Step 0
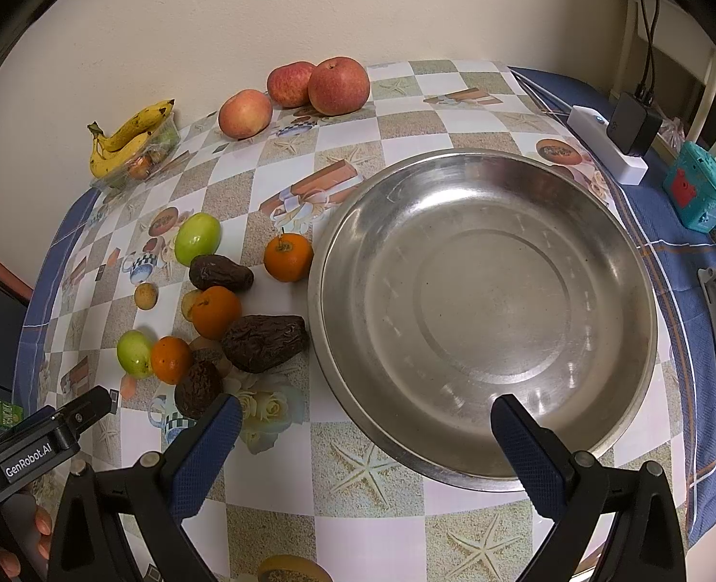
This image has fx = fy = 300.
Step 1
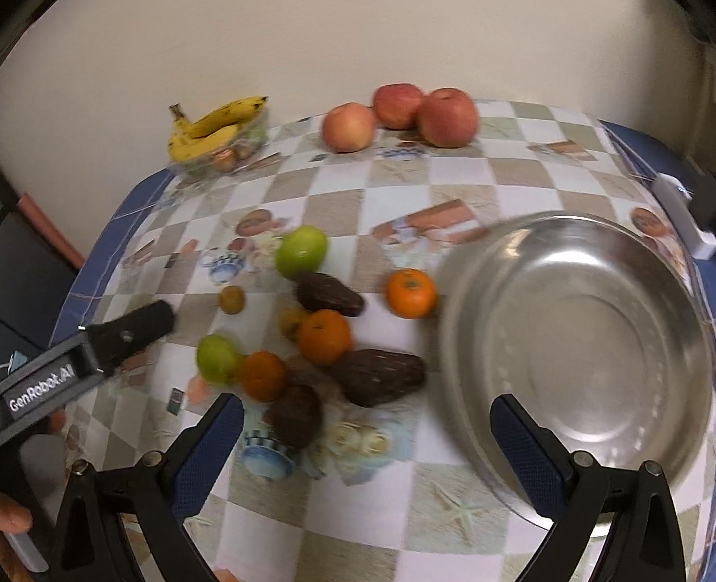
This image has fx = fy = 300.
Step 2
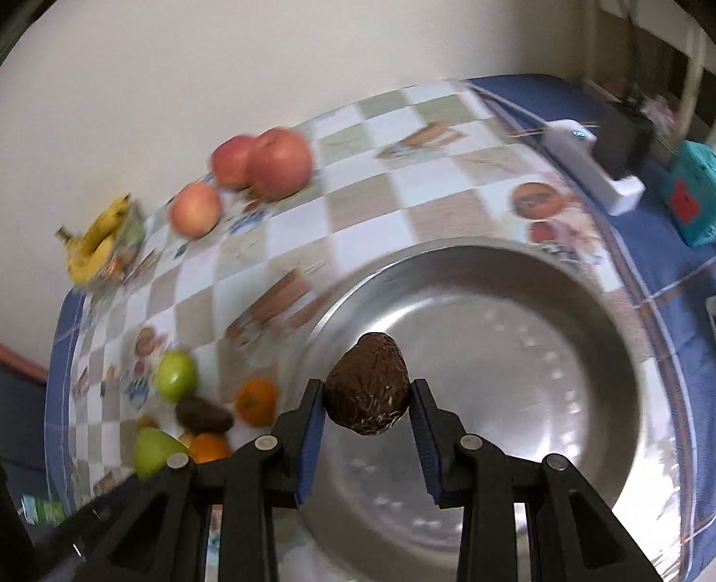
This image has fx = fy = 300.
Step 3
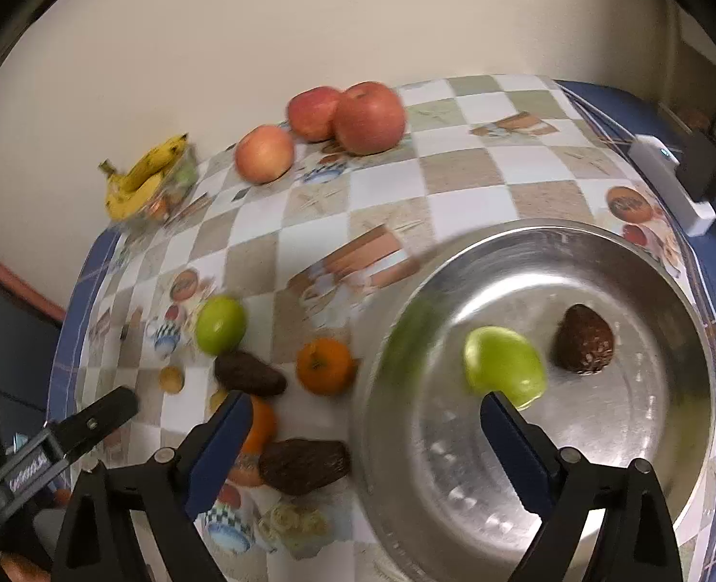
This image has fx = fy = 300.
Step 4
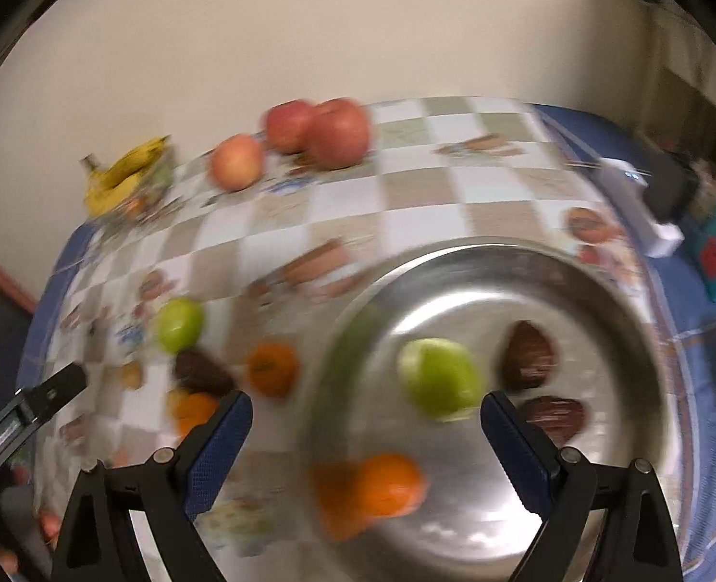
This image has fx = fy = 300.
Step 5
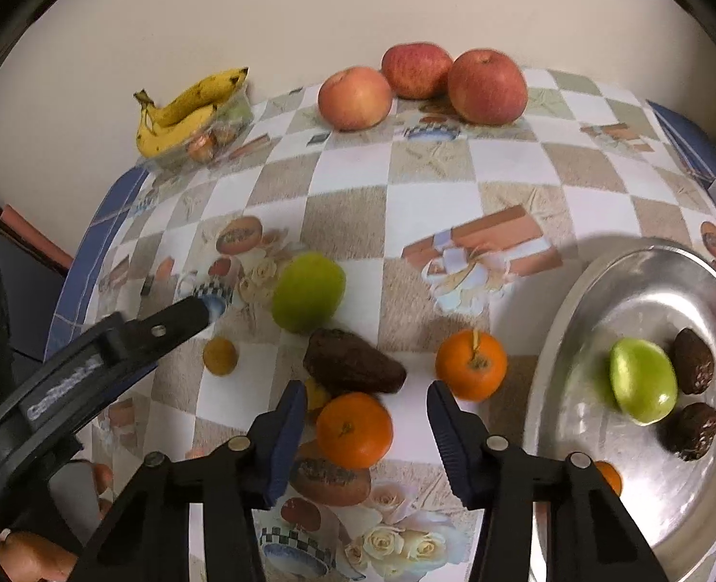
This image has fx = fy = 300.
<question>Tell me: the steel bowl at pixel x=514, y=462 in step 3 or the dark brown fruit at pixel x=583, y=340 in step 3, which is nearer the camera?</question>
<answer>steel bowl</answer>
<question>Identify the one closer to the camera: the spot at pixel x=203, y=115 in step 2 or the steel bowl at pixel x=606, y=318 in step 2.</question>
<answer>steel bowl at pixel x=606, y=318 in step 2</answer>
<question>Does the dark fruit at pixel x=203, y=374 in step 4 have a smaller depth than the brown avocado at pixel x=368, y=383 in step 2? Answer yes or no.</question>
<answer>no</answer>
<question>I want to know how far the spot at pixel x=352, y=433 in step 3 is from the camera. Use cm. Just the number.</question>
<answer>13.8</answer>
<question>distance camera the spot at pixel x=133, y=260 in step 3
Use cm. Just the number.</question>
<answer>38.0</answer>
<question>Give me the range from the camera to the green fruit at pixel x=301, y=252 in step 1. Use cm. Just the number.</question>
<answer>23.5</answer>
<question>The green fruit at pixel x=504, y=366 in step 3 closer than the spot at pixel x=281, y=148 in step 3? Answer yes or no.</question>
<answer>yes</answer>
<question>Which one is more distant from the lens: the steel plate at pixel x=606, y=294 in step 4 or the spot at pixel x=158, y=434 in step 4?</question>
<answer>spot at pixel x=158, y=434 in step 4</answer>
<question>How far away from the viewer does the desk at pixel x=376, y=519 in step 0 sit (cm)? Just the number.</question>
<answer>13.3</answer>
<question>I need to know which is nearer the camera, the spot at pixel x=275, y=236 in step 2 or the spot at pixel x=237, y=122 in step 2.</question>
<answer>spot at pixel x=275, y=236 in step 2</answer>
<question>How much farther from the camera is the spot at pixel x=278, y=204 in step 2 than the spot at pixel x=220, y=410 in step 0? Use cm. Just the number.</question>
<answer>22.3</answer>
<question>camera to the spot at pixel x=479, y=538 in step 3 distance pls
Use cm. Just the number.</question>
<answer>11.1</answer>
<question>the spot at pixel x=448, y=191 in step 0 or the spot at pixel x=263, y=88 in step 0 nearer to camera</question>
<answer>spot at pixel x=448, y=191 in step 0</answer>
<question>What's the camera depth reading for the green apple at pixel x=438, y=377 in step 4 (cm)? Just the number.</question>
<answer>14.1</answer>
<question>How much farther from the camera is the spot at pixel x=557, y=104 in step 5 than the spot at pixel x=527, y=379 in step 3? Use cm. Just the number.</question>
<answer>10.1</answer>
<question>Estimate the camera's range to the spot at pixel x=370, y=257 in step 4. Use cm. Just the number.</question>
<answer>22.2</answer>
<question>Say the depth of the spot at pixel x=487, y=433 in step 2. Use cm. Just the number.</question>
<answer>15.7</answer>
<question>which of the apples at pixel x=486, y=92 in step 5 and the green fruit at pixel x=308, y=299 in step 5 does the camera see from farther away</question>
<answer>apples</answer>
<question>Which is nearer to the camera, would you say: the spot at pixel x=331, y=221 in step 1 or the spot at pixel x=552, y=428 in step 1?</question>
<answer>spot at pixel x=552, y=428 in step 1</answer>
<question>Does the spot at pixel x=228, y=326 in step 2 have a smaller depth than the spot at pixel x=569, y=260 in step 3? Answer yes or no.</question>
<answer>no</answer>
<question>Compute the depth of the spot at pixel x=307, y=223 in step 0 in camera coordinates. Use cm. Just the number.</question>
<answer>24.1</answer>
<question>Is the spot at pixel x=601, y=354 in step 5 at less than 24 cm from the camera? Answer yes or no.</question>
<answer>yes</answer>
